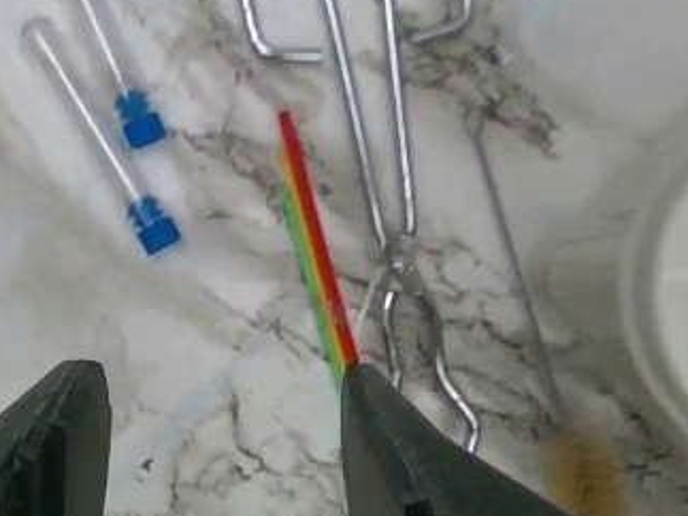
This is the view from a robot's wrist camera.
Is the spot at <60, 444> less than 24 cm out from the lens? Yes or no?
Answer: Yes.
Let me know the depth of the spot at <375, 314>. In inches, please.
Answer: 12
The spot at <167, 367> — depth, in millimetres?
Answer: 299
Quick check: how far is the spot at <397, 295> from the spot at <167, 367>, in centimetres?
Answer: 8
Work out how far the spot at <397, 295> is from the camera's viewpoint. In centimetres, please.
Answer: 31
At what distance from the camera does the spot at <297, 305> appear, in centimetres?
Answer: 30
